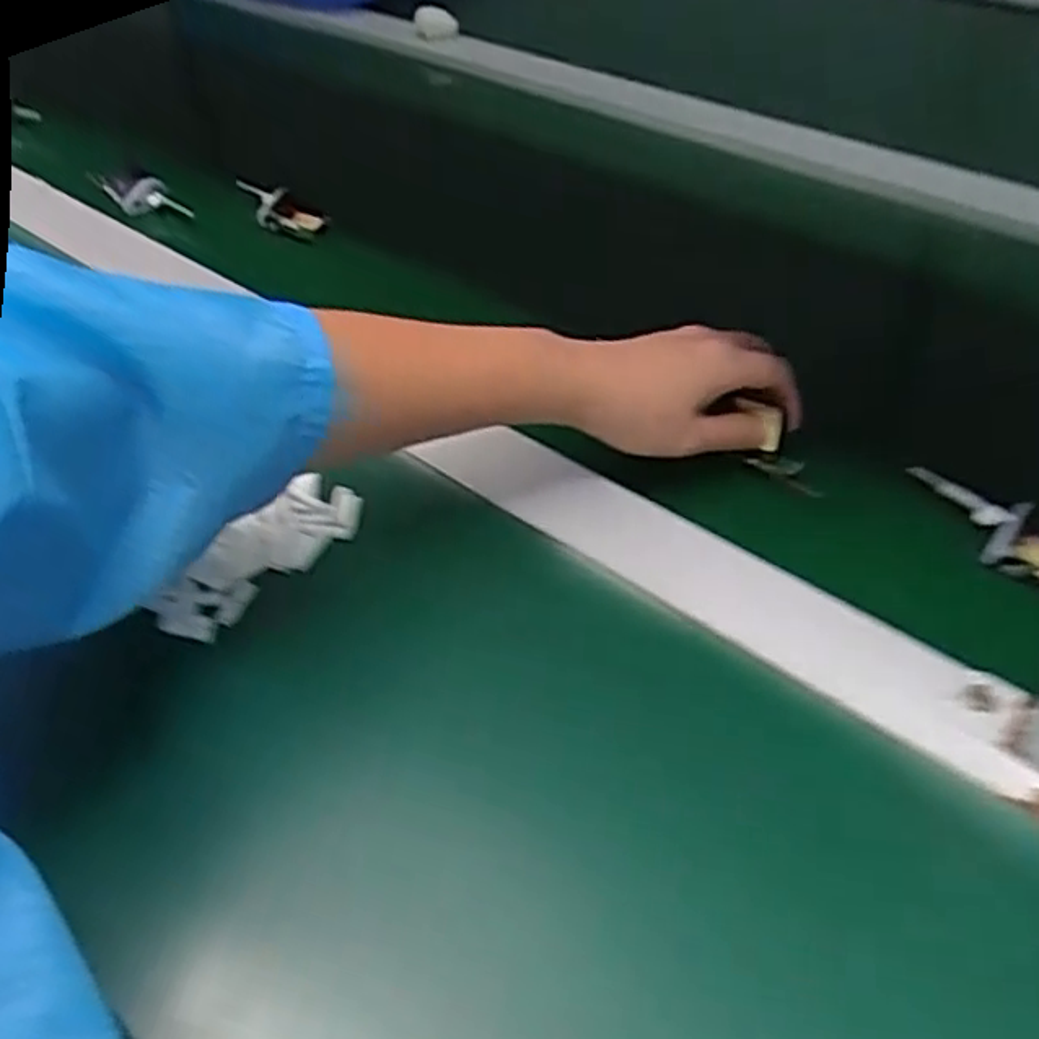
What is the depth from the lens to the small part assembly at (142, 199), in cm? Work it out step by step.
Edge pixels: (90, 176), (194, 217)
Actual span across the view ~ 8.6 cm
Span in the image = sqrt((194 - 90)**2 + (217 - 176)**2) = 112 px
Focal length ~ 970 px
Distance from the camera = focal length * actual span / span in the image = 970 * 8.6 / 112 = 74.5 cm
